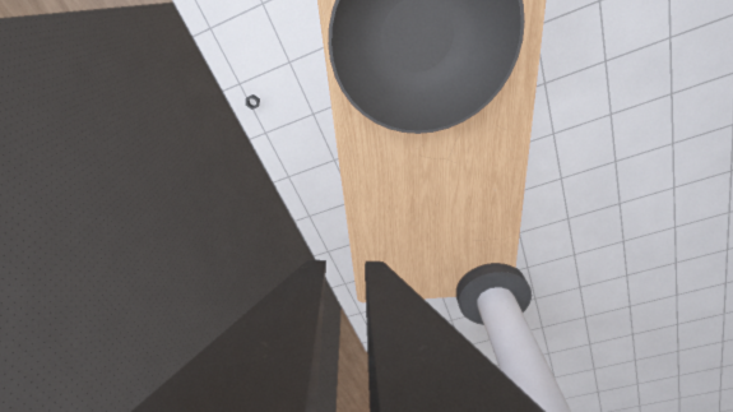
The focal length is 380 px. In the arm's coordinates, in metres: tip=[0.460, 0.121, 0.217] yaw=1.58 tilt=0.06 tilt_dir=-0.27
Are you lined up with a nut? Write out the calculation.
Nut: at (253, 106)
Spot straight below the gripper: (353, 86)
Gap right in the picture ≈ -0.102 m
Gap up in the picture ≈ -0.030 m
Picture right, in the arm's axes = (cos(yaw), sin(yaw)) = (cos(1.58), sin(1.58)) = (-0.009, 1.000)
Picture up, in the arm's axes = (-sin(yaw), cos(yaw)) = (-1.000, -0.009)
Move = gap right × picture right + gap up × picture up = -0.102 × (-0.009, 1.000) + (-0.030) × (-1.000, -0.009) = (0.031, -0.102) m
Target = tip + move = (0.460, 0.121) + (0.031, -0.102) = (0.491, 0.019) m
Length of the move = √(0.031² + (-0.102)²) = 0.107 m
Lined up (within 0.02 m)? 0.107 ≥ 0.02, so no
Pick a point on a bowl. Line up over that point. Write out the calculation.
Bowl: at (425, 37)
Spot straight below the gripper: (353, 86)
Gap right in the picture ≈ 0.065 m
Gap up in the picture ≈ 0.038 m
Picture right, in the arm's axes = (cos(yaw), sin(yaw)) = (cos(1.58), sin(1.58)) = (-0.009, 1.000)
Picture up, in the arm's axes = (-sin(yaw), cos(yaw)) = (-1.000, -0.009)
Move = gap right × picture right + gap up × picture up = 0.065 × (-0.009, 1.000) + 0.038 × (-1.000, -0.009) = (-0.039, 0.065) m
Target = tip + move = (0.460, 0.121) + (-0.039, 0.065) = (0.421, 0.186) m
Length of the move = √((-0.039)² + 0.065²) = 0.076 m
Lined up already (within 0.02 m)? 0.076 ≥ 0.02, so no
